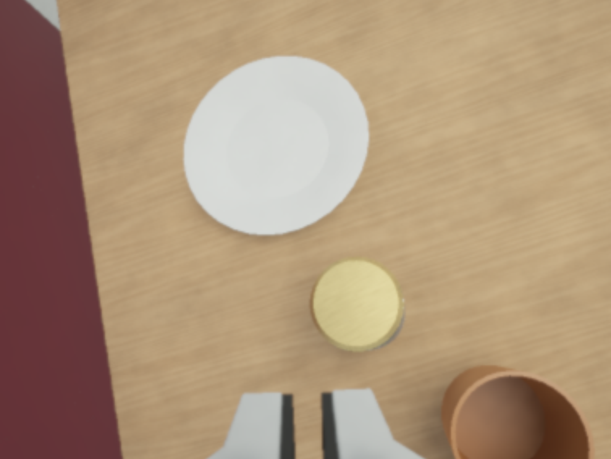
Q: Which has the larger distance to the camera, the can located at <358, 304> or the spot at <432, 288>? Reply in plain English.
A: I think the spot at <432, 288>.
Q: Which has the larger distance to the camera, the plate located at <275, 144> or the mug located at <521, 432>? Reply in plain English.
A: I think the plate.
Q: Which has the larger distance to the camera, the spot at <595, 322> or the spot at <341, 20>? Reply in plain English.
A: I think the spot at <341, 20>.
